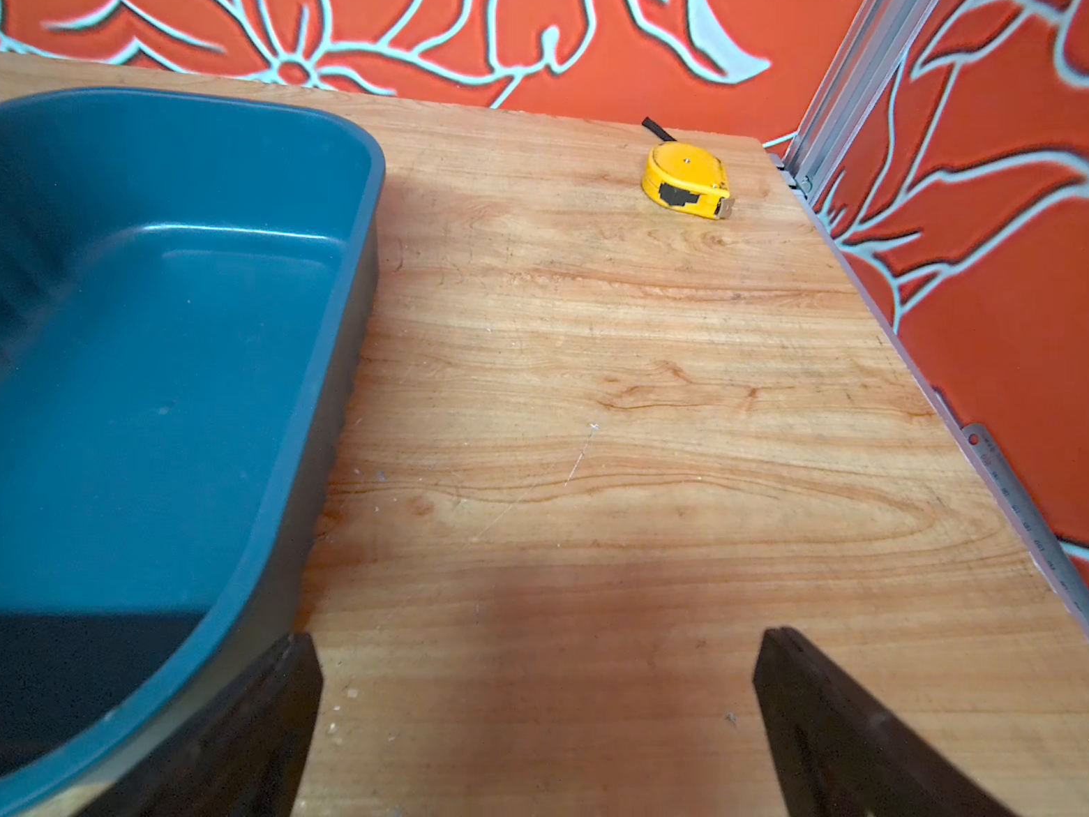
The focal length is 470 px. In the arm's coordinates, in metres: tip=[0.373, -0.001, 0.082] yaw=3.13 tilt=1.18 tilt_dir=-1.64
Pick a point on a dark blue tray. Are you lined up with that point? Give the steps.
Dark blue tray: at (99, 358)
Going straight down, the gripper lands at: (510, 714)
Gap right in the image ≈ -0.181 m
Gap up in the image ≈ 0.114 m
Image right, in the arm's axes = (cos(yaw), sin(yaw)) = (cos(3.13), sin(3.13)) = (-1.000, 0.012)
Image up, in the arm's axes = (-sin(yaw), cos(yaw)) = (-0.012, -1.000)
Move = gap right × image right + gap up × image up = -0.181 × (-1.000, 0.012) + 0.114 × (-0.012, -1.000) = (0.180, -0.116) m
New position = tip + move = (0.373, -0.001) + (0.180, -0.116) = (0.553, -0.117) m
Distance to move = √(0.180² + (-0.116)²) = 0.214 m
Lined up (within 0.02 m)? 0.214 ≥ 0.02, so no
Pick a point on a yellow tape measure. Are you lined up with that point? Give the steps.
Yellow tape measure: at (685, 180)
Going straight down, the gripper lands at: (510, 714)
Gap right in the image ≈ 0.107 m
Gap up in the image ≈ 0.291 m
Image right, in the arm's axes = (cos(yaw), sin(yaw)) = (cos(3.13), sin(3.13)) = (-1.000, 0.012)
Image up, in the arm's axes = (-sin(yaw), cos(yaw)) = (-0.012, -1.000)
Move = gap right × image right + gap up × image up = 0.107 × (-1.000, 0.012) + 0.291 × (-0.012, -1.000) = (-0.110, -0.290) m
New position = tip + move = (0.373, -0.001) + (-0.110, -0.290) = (0.263, -0.291) m
Distance to move = √((-0.110)² + (-0.290)²) = 0.310 m
Lined up (within 0.02 m)? 0.310 ≥ 0.02, so no
